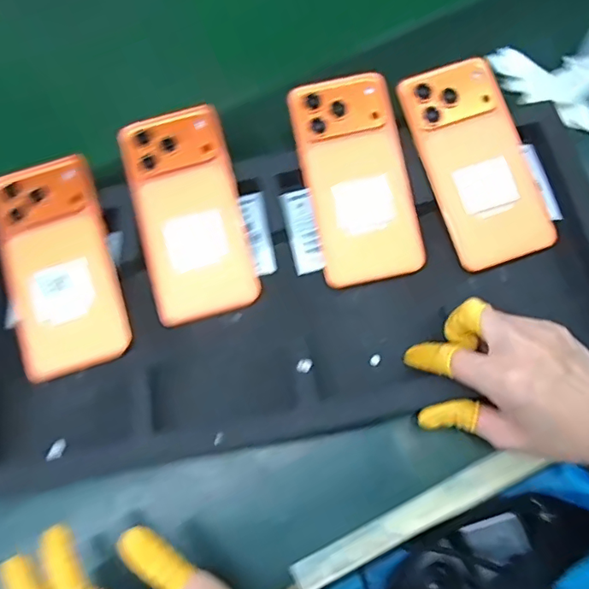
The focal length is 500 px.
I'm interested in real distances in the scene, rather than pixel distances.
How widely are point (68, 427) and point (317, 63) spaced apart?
654 mm

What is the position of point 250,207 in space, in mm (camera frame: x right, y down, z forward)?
(-35, -70, 404)

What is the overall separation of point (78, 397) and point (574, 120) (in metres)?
0.457

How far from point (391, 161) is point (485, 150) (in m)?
0.075

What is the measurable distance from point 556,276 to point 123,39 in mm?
713

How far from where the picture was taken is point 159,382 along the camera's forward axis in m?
0.378

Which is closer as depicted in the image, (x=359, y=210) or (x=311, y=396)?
(x=311, y=396)

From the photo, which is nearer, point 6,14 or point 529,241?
point 529,241

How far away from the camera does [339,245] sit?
384 millimetres

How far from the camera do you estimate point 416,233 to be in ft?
1.252

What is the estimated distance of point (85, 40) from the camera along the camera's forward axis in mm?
756

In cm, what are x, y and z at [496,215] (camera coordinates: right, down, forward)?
(15.4, -6.0, 37.5)

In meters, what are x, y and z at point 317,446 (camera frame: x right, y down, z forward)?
(0.017, 0.112, 0.371)

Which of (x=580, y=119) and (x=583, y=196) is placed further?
(x=580, y=119)

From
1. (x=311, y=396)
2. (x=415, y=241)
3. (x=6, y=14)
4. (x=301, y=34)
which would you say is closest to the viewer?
(x=311, y=396)

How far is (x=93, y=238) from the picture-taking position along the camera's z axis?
400 mm

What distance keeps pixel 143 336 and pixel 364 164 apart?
0.214m

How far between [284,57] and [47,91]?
14.08 inches

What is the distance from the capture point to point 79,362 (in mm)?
383

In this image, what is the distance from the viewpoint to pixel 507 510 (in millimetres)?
402

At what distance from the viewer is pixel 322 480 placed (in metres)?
0.374

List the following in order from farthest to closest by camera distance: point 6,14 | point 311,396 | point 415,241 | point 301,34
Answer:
point 301,34 > point 6,14 > point 415,241 > point 311,396

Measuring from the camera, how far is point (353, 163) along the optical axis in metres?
0.388
